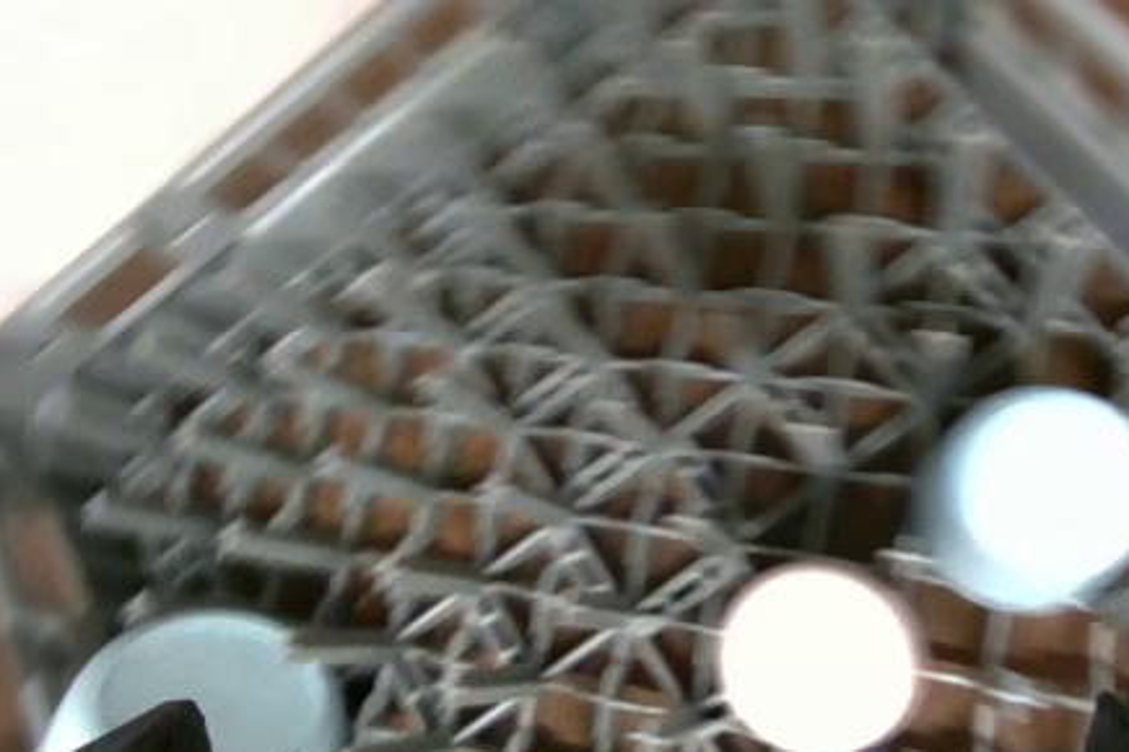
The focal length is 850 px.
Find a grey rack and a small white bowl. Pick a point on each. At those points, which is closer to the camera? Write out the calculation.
Grey rack: at (520, 353), depth ≈ 40.9 cm
Small white bowl: at (1044, 478), depth ≈ 25.0 cm
Depths: 25.0 < 40.9
Answer: small white bowl
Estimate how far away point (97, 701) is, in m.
0.31
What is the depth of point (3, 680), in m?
0.47
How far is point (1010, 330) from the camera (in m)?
0.36
